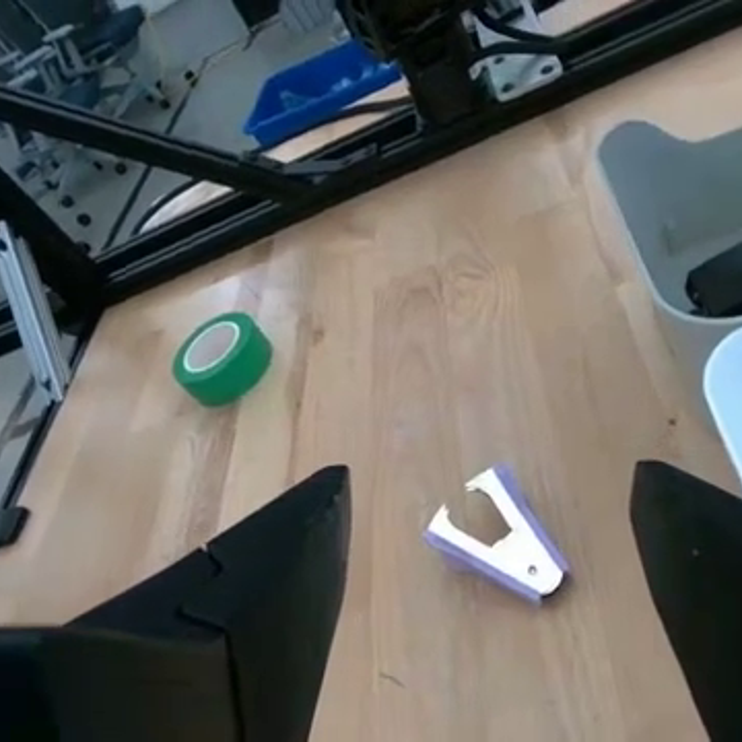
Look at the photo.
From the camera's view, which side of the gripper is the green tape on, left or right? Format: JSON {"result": "left"}
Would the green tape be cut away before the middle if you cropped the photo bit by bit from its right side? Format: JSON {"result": "no"}
